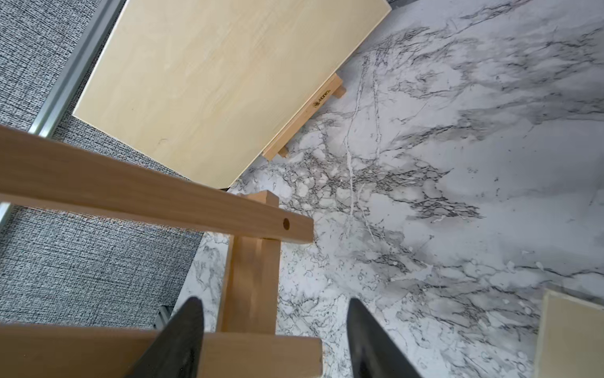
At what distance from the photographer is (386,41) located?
48.0 cm

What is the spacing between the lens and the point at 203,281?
1.992 feet

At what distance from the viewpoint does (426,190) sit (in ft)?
1.121

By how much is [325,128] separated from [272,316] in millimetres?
415

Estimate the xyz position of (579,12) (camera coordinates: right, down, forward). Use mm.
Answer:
(289, -174, 296)

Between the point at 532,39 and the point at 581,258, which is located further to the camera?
the point at 532,39

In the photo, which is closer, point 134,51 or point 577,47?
point 577,47

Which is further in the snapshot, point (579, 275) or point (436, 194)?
point (436, 194)

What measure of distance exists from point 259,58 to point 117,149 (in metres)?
0.423

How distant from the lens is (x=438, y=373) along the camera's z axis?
0.278 m

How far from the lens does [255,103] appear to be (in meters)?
0.463

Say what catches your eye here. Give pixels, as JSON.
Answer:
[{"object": "cross bar", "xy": [257, 357]}]

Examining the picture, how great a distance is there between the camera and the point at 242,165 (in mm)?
548

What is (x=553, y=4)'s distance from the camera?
31.6 centimetres

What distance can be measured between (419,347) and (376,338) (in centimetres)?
25.5

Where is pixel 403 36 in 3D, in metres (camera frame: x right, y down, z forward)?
(0.170, -0.245, 0.454)

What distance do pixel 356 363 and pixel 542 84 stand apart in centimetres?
34.4

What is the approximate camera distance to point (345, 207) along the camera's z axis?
0.415 meters
